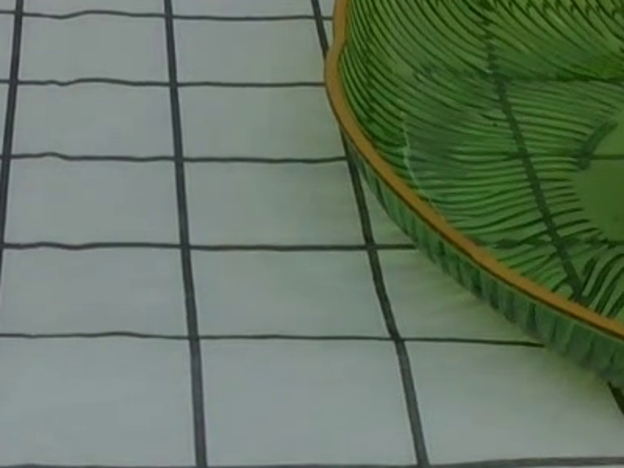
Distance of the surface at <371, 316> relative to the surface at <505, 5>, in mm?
Approx. 138 millimeters

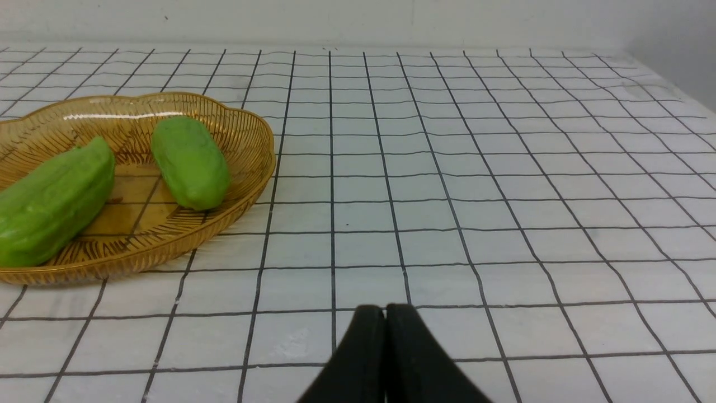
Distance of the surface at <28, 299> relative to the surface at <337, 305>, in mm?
Approx. 191 millimeters

